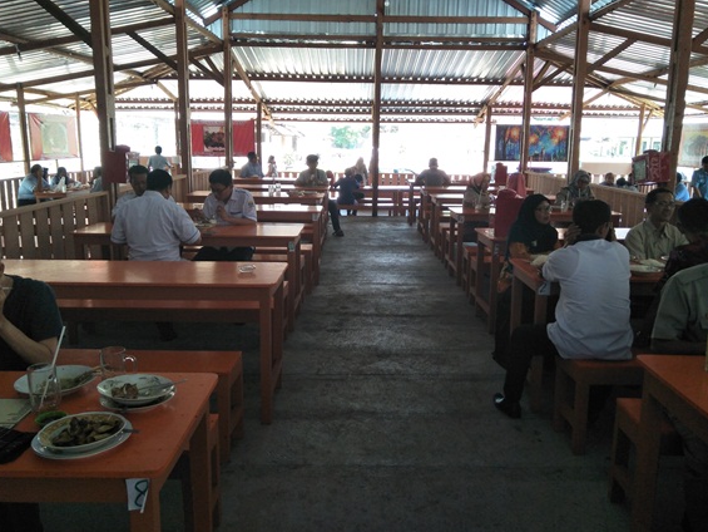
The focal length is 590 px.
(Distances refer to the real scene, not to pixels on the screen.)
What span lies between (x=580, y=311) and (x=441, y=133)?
25.9 m

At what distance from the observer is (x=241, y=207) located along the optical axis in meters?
5.54

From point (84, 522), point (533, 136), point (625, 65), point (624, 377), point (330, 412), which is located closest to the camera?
point (84, 522)

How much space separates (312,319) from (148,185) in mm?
1852

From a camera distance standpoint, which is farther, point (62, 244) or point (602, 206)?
point (62, 244)

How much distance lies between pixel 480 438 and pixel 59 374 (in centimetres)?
218

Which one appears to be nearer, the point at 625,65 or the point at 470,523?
the point at 470,523

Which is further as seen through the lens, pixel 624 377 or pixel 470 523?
pixel 624 377

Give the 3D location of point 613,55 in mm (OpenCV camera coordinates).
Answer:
(4446, -3599, 10014)

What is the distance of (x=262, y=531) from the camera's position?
96.8 inches

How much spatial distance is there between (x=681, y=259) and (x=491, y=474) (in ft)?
4.88

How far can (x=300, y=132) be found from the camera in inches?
938

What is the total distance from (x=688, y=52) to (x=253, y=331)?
491cm

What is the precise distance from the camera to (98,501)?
5.00 feet

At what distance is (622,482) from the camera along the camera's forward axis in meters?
2.60

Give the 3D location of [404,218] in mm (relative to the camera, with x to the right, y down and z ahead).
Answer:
(1103, -1035, 12964)

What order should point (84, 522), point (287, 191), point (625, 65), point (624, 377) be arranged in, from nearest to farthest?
point (84, 522)
point (624, 377)
point (287, 191)
point (625, 65)

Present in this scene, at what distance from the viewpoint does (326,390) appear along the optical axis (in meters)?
3.89

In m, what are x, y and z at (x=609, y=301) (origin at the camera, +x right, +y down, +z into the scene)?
(1.32, 0.18, 3.03)

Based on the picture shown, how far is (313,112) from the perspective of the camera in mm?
16521

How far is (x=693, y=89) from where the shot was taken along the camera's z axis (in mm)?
11524

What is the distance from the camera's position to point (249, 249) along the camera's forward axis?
5.37m

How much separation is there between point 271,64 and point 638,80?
8257 millimetres
